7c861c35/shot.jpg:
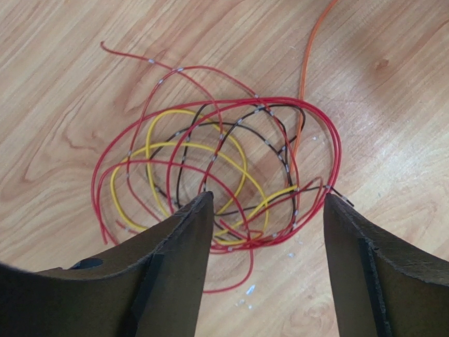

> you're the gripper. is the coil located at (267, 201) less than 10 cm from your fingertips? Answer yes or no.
Yes.
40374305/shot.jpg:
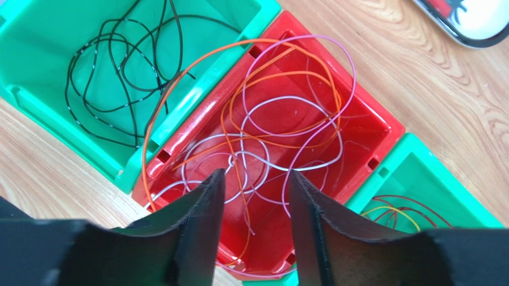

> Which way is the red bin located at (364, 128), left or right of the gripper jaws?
right
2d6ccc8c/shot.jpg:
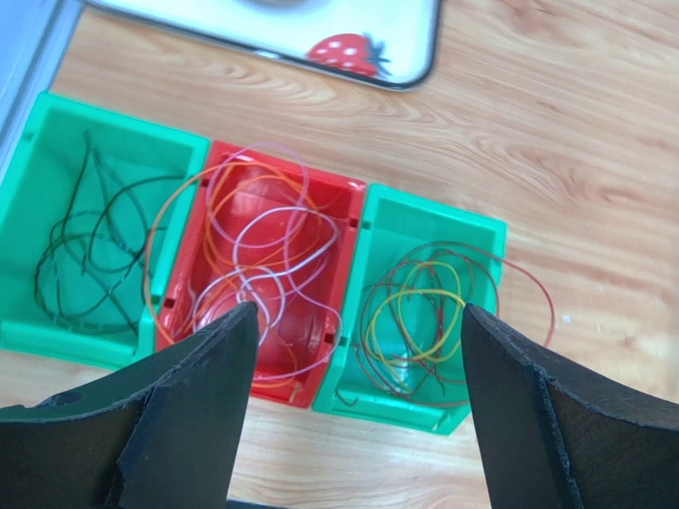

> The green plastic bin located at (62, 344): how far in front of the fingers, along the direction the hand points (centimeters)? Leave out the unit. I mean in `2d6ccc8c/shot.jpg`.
7.9
